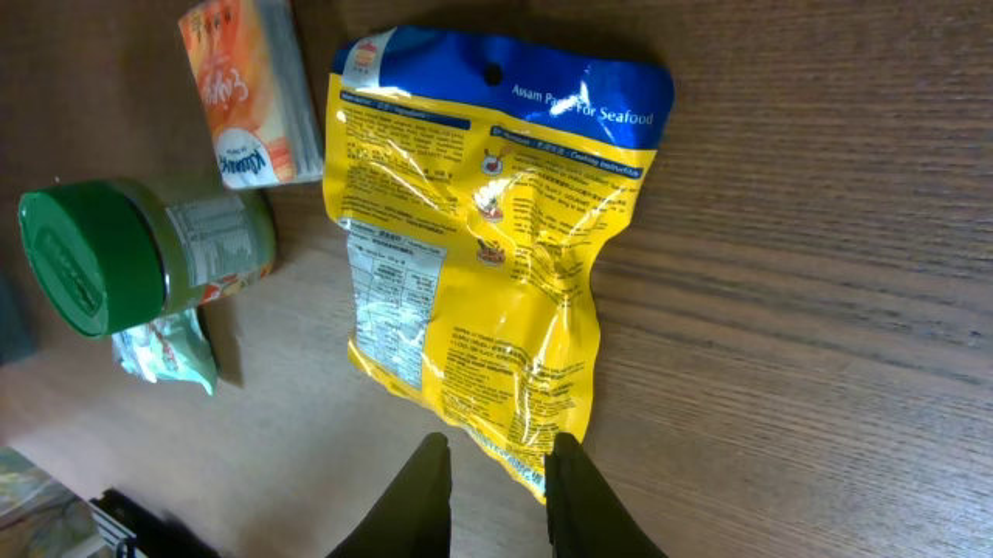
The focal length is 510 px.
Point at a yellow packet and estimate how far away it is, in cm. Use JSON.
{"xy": [494, 130], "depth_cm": 17.0}
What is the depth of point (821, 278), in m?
0.146
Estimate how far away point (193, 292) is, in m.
0.230
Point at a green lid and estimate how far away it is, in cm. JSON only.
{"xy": [90, 250], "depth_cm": 19.3}
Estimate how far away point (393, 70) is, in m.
0.178
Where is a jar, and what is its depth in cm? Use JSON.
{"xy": [135, 258], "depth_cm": 20.3}
